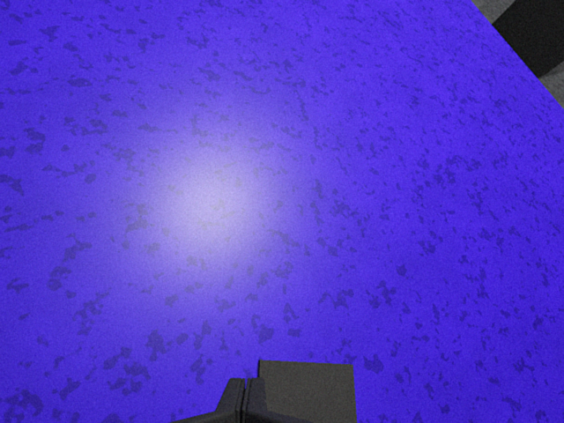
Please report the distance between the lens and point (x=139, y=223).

It's roughly 0.253 metres from the lens.

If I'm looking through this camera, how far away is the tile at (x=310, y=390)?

Approximately 0.244 metres.

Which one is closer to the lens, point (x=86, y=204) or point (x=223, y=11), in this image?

It's point (x=86, y=204).

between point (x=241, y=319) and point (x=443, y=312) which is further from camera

The more distant is point (x=443, y=312).

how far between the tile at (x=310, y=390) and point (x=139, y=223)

roughly 0.166 metres

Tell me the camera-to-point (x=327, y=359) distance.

The depth is 0.263 metres.

